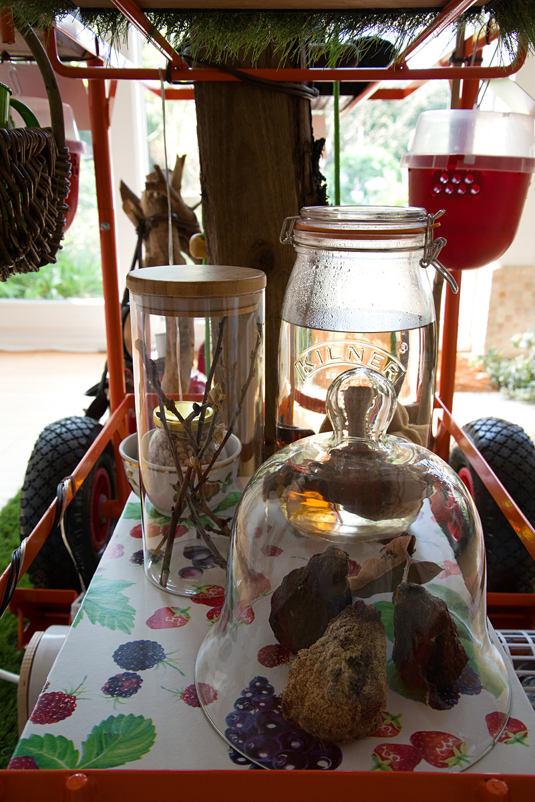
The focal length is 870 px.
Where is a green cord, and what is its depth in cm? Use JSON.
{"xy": [337, 139], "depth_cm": 86.3}
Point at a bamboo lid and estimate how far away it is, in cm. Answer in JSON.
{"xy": [196, 281], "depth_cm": 65.5}
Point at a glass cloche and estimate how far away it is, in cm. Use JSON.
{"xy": [356, 605], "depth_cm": 60.4}
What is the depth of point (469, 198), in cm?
87.9
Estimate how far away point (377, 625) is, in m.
0.598
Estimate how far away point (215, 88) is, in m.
0.819
